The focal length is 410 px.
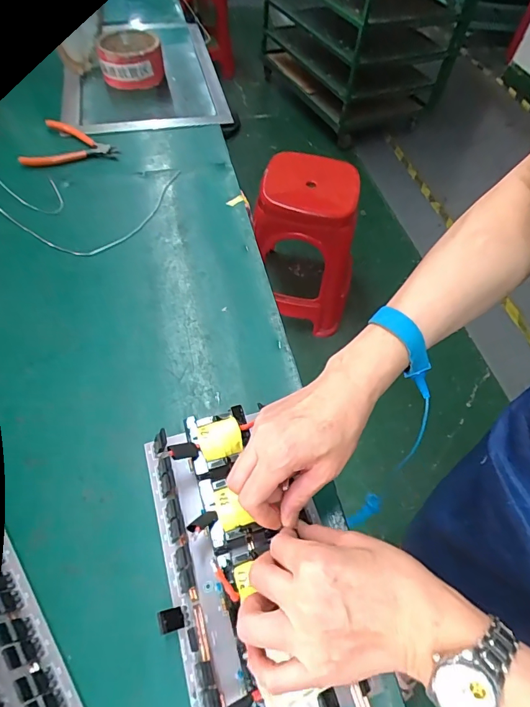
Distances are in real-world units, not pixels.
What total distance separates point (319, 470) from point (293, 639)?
0.354 feet

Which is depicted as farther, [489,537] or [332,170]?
[332,170]

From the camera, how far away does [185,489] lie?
43.1 cm

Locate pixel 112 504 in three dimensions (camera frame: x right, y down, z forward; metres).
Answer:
(-0.141, 0.139, 0.382)

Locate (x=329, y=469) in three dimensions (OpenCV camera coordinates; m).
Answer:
(0.048, 0.086, 0.310)

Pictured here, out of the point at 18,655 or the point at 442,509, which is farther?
the point at 442,509

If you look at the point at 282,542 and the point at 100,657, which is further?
the point at 100,657

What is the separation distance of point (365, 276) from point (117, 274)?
138.9cm

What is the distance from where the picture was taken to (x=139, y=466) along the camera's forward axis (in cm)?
40.3

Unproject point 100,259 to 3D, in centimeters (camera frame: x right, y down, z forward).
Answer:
(-21.9, -12.5, 55.3)

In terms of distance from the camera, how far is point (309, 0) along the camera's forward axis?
2184 mm

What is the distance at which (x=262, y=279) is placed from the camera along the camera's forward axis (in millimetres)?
536

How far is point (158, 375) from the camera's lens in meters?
0.458

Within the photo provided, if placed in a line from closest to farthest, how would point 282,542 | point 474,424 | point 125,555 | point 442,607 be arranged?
1. point 442,607
2. point 282,542
3. point 125,555
4. point 474,424

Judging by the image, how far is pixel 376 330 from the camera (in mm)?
330

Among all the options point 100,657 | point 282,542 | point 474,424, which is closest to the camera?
point 282,542

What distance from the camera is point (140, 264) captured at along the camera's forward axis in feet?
1.814

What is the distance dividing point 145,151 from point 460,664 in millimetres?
757

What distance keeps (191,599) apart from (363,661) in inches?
6.11

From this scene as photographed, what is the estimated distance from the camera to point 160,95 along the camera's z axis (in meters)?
0.780

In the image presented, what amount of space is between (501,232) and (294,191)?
94.1 cm

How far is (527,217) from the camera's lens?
311 mm

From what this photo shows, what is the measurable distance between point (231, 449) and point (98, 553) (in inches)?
5.65
